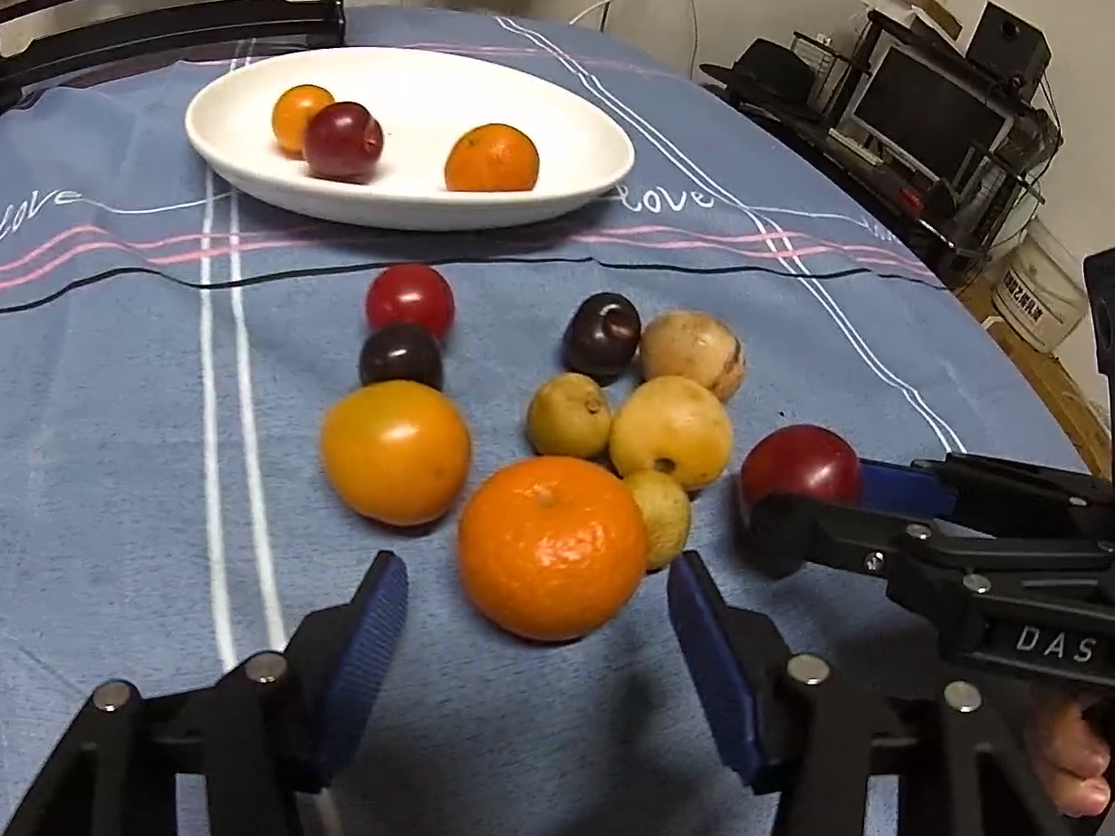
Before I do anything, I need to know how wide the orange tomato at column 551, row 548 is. 43mm
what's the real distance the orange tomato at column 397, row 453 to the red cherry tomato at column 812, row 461 114mm
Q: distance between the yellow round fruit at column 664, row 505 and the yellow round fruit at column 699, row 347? 60mm
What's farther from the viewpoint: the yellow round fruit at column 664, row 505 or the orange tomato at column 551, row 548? the yellow round fruit
